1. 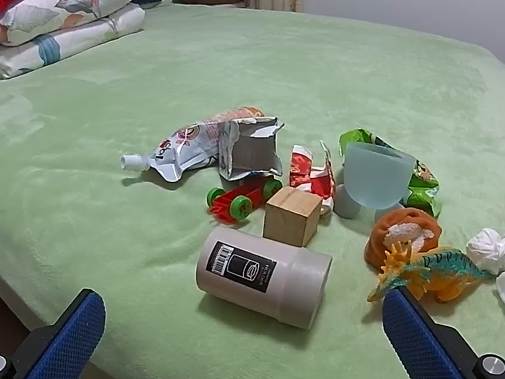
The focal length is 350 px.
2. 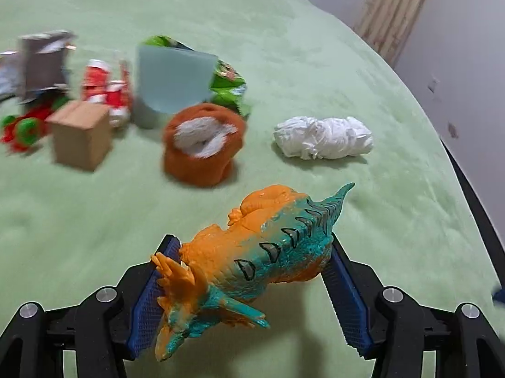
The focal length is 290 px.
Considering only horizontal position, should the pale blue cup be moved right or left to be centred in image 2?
right
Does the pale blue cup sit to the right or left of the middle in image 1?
right
